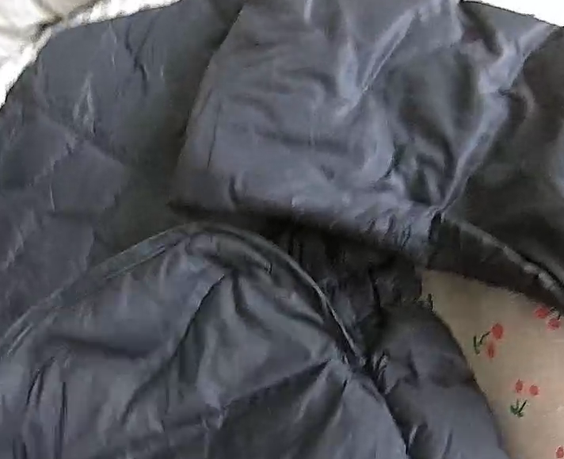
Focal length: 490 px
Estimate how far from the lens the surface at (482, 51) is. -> 21 centimeters.
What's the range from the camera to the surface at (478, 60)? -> 21 centimeters.
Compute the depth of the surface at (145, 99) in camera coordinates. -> 32 centimeters.
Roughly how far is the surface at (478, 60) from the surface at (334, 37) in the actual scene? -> 7 centimeters.
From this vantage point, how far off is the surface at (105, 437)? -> 20 centimeters.
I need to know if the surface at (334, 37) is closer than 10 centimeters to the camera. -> Nope.
